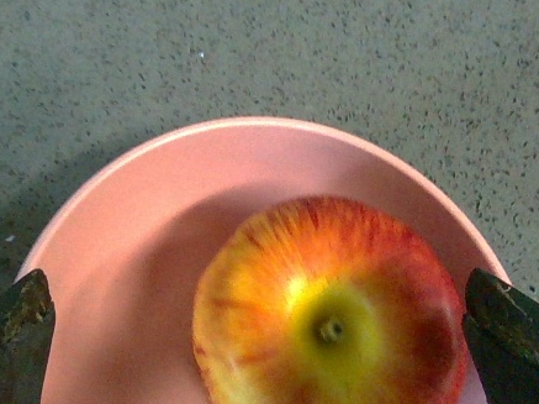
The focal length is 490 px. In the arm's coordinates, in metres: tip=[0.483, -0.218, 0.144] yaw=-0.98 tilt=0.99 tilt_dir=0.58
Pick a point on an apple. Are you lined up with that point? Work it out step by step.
Apple: at (332, 351)
Spot straight below the gripper: (241, 290)
Gap right in the image ≈ 0.020 m
Gap up in the image ≈ -0.013 m
Image right, in the arm's axes = (cos(yaw), sin(yaw)) = (cos(-0.98), sin(-0.98)) = (0.557, -0.830)
Image up, in the arm's axes = (-sin(yaw), cos(yaw)) = (0.830, 0.557)
Move = gap right * image right + gap up * image up = 0.020 * (0.557, -0.830) + (-0.013) * (0.830, 0.557) = (0.000, -0.024) m
Target = tip + move = (0.483, -0.218) + (0.000, -0.024) = (0.483, -0.242) m
Length of the move = sqrt(0.000^2 + (-0.024)^2) = 0.024 m
Lined up (within 0.02 m)? 0.024 >= 0.02, so no
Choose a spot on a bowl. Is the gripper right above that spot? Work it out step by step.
Bowl: at (126, 248)
Spot straight below the gripper: (241, 290)
Gap right in the image ≈ -0.032 m
Gap up in the image ≈ 0.021 m
Image right, in the arm's axes = (cos(yaw), sin(yaw)) = (cos(-0.98), sin(-0.98)) = (0.557, -0.830)
Image up, in the arm's axes = (-sin(yaw), cos(yaw)) = (0.830, 0.557)
Move = gap right * image right + gap up * image up = -0.032 * (0.557, -0.830) + 0.021 * (0.830, 0.557) = (0.000, 0.038) m
Target = tip + move = (0.483, -0.218) + (0.000, 0.038) = (0.483, -0.180) m
Length of the move = sqrt(0.000^2 + 0.038^2) = 0.038 m
Lined up (within 0.02 m)? 0.038 >= 0.02, so no
